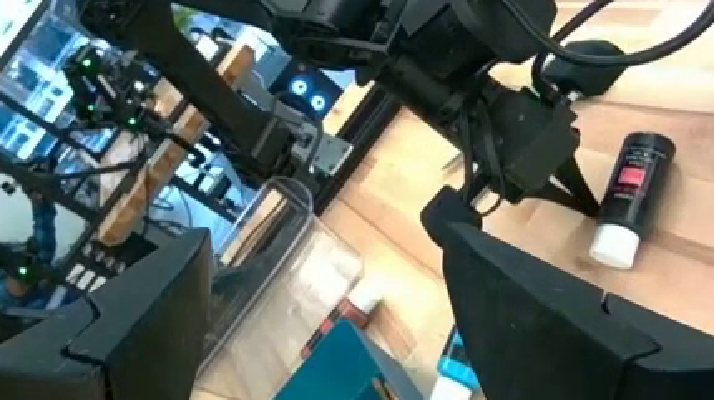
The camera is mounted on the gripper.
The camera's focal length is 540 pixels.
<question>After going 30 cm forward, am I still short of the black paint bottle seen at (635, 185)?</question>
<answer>No</answer>
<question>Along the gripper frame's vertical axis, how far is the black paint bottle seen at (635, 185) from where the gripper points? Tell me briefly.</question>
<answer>It's 0.092 m down.</answer>
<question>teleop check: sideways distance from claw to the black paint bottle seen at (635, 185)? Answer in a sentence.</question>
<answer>Measured sideways from the fingers, the position of the black paint bottle seen at (635, 185) is 0.233 m to the right.</answer>
